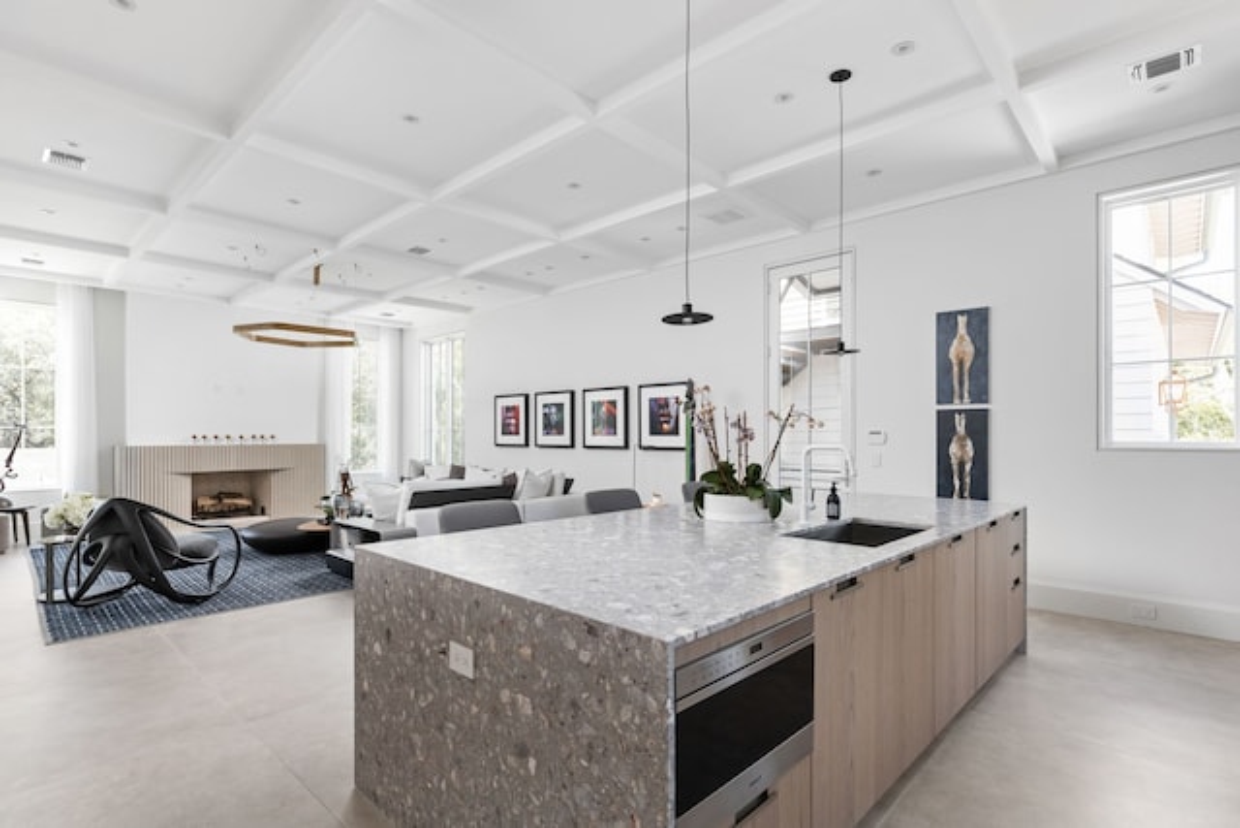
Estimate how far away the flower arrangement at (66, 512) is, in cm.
495.7
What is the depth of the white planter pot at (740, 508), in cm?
278.7
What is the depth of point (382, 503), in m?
5.520
